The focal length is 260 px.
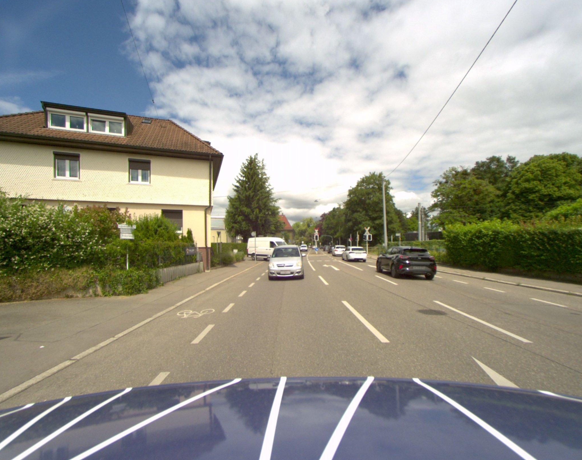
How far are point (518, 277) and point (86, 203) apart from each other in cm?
2187

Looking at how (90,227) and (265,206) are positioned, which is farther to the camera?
(265,206)

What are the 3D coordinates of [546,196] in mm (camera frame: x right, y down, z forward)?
(41659, -5292, 44022)

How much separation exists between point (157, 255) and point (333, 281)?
289 inches

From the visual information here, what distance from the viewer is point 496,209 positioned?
5266 centimetres

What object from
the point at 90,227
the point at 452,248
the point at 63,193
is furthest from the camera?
the point at 452,248

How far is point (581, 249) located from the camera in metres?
9.68

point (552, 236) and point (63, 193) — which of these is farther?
point (63, 193)

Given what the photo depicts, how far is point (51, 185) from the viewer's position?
13.2 m

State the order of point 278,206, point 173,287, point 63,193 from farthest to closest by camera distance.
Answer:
point 278,206, point 63,193, point 173,287

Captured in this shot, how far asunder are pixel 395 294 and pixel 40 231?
10594 mm

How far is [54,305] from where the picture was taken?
6861 mm

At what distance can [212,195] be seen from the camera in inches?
625

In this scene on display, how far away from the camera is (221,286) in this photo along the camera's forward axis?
11122mm

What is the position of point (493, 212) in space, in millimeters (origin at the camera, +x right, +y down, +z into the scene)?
(40061, -3183, 52870)

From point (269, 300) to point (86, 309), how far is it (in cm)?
495

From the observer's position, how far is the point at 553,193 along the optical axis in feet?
142

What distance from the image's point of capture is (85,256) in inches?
289

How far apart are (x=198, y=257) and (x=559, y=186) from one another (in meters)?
57.4

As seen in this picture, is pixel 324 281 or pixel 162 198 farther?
pixel 162 198

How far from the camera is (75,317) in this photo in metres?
5.94

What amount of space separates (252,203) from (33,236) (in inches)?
1412

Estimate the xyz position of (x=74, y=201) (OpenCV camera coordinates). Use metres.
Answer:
(-11.50, -1.50, 13.44)
